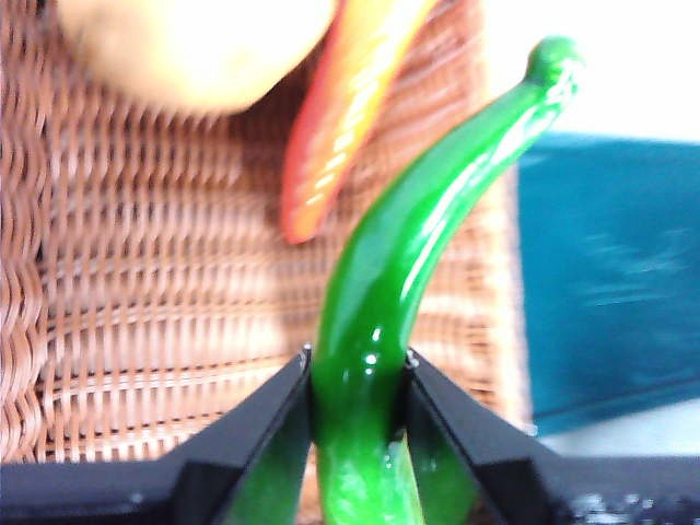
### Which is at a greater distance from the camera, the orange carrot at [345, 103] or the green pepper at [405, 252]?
As for the orange carrot at [345, 103] and the green pepper at [405, 252], the farther away is the orange carrot.

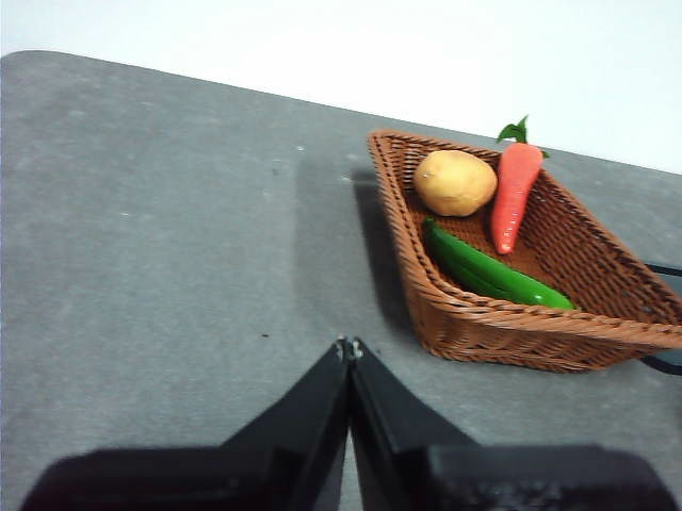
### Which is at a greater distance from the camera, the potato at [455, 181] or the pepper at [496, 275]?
As for the potato at [455, 181] and the pepper at [496, 275], the farther away is the potato.

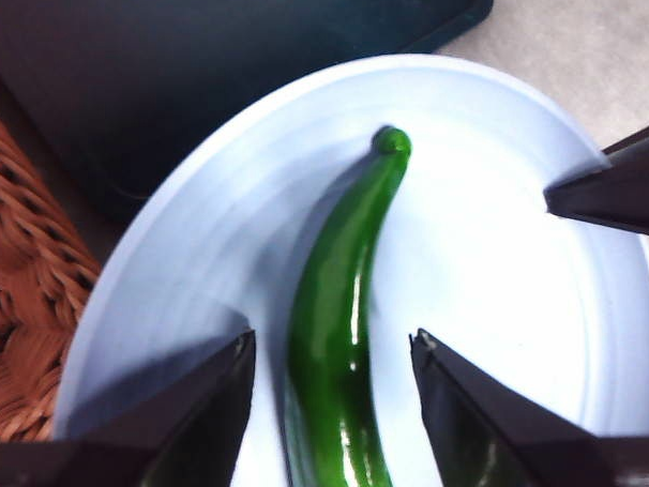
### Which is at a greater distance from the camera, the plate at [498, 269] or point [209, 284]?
As for the plate at [498, 269] and point [209, 284], the farther away is the plate at [498, 269].

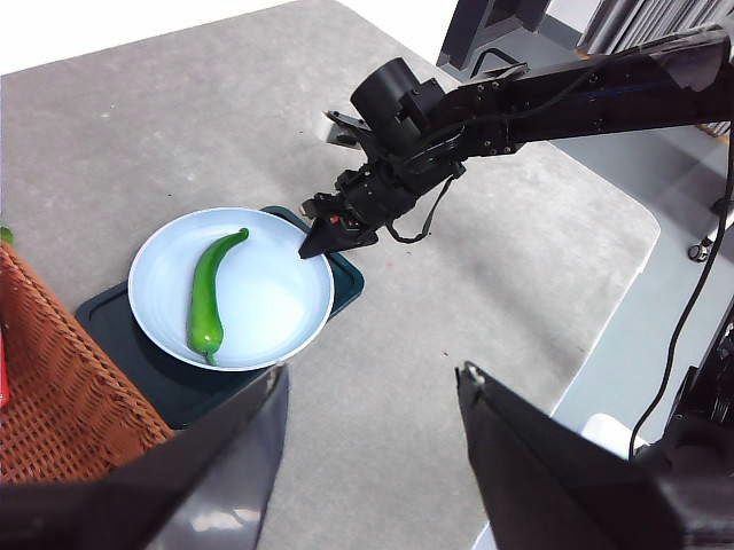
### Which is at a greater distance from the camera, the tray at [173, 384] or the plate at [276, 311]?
As for the tray at [173, 384] and the plate at [276, 311], the farther away is the plate.

